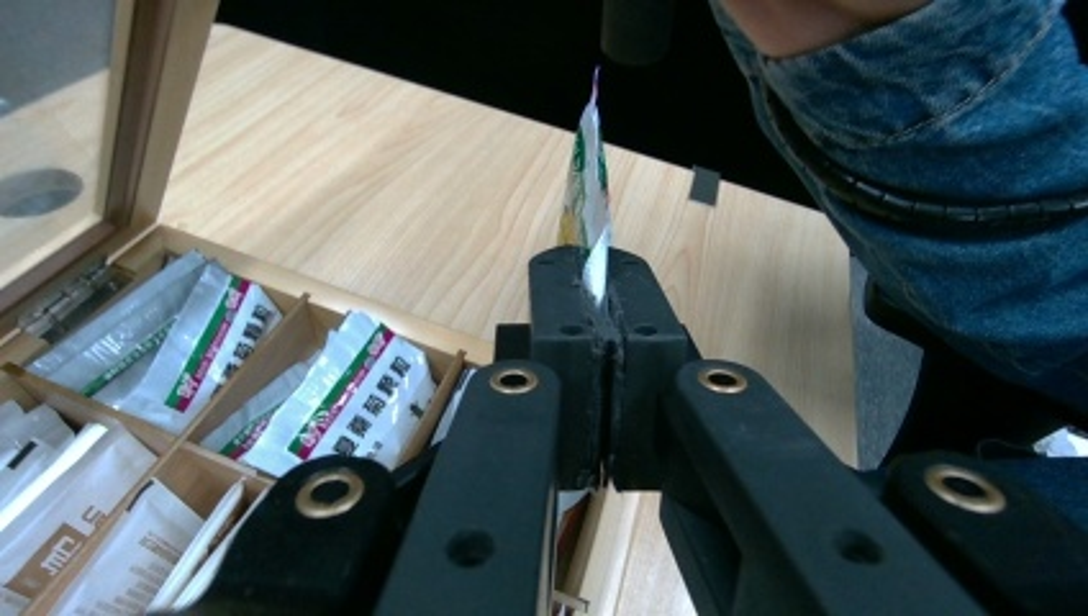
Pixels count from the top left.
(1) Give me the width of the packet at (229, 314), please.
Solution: Around 2.7 centimeters
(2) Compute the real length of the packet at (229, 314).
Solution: Around 6.4 centimeters
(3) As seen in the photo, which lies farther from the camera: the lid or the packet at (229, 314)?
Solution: The packet
